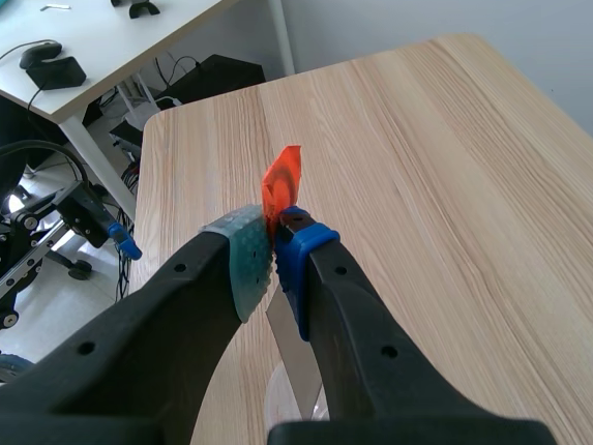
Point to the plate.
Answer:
(280,403)

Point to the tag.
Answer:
(282, 183)

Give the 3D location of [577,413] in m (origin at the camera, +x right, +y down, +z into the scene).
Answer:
(0.229, 0.156, 0.321)

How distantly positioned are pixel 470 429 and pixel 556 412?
1.193 ft

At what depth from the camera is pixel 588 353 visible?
0.35m

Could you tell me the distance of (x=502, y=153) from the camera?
507 mm

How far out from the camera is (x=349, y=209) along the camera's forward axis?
0.50 m

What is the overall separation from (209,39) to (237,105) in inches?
33.84

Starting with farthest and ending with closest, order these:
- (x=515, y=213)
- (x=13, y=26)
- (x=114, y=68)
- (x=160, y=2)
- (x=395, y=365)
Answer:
(x=13, y=26) > (x=160, y=2) > (x=114, y=68) > (x=515, y=213) > (x=395, y=365)

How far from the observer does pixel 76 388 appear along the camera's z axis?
2.29 inches

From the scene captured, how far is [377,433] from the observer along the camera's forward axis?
0.151 feet

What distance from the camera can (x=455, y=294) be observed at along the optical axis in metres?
0.41

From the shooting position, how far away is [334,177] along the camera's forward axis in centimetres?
53.5

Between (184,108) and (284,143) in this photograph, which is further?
(184,108)

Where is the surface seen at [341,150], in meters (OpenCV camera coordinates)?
(0.062, -0.101, 0.564)

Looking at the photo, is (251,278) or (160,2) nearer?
(251,278)

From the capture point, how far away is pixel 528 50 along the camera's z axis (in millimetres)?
824

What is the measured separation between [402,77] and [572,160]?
286 millimetres

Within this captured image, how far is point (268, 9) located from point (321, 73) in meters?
0.60
